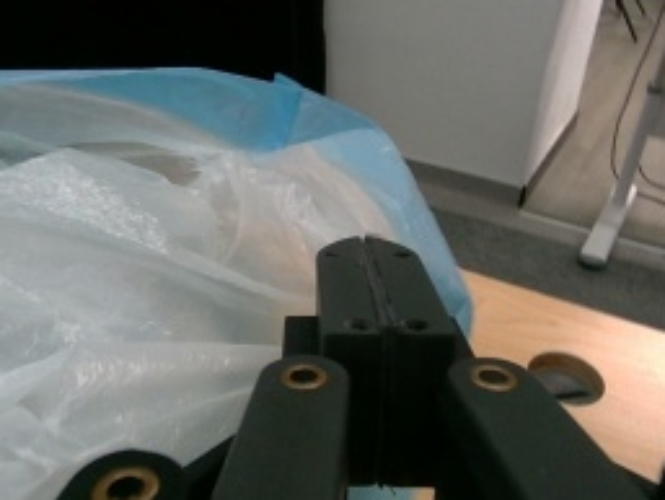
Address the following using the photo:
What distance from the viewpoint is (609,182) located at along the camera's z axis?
6.308 feet

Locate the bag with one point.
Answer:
[27,265]

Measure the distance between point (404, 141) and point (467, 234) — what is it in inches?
15.65

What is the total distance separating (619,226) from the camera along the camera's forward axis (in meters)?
1.641

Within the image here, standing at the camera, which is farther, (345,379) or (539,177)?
(539,177)

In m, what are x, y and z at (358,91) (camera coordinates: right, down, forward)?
(0.084, -0.518, 1.851)

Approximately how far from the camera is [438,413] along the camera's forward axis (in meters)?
0.079

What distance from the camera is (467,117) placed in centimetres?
173.8

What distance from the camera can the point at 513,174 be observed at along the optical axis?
69.69 inches

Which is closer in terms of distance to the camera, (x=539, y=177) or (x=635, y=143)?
(x=635, y=143)

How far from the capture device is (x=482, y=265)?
5.107 ft

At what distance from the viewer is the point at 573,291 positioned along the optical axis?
146.6 cm

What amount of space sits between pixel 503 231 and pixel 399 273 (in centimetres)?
166.2

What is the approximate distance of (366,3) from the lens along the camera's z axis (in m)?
1.694

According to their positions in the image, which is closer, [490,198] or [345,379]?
[345,379]

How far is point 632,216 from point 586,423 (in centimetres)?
161.3

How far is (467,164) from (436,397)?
71.32 inches

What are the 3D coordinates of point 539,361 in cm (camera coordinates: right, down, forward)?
(14.8, 7.9, 40.5)
